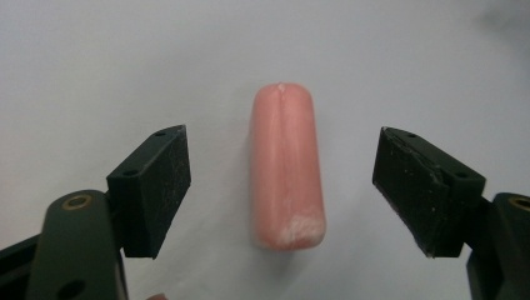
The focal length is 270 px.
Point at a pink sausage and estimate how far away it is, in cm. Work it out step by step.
Location: (286, 174)
Edges: (284, 82), (289, 249)
Apparent size = sqrt((289 - 284)^2 + (249 - 82)^2) = 167 px
Real size: about 7.5 cm
Depth = focal length * real size / apparent size = 270 * 7.5 / 167 = 12.1 cm
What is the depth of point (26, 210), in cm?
14.6
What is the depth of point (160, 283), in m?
0.14
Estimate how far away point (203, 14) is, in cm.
20.2
